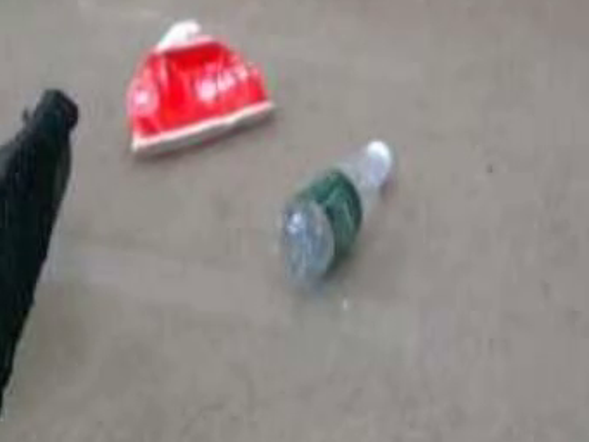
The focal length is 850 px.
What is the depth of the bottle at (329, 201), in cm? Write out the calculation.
Physical size ≈ 5.7 cm
Edges: (311, 183), (358, 230)
Size in the image = √((358 − 311)² + (230 − 183)²) = 66 px
Depth = focal length × physical size ÷ size in the image = 850 × 5.7 ÷ 66 = 73.4 cm
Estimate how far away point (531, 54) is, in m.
1.118
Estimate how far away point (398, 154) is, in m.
0.943
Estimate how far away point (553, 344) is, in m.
0.731
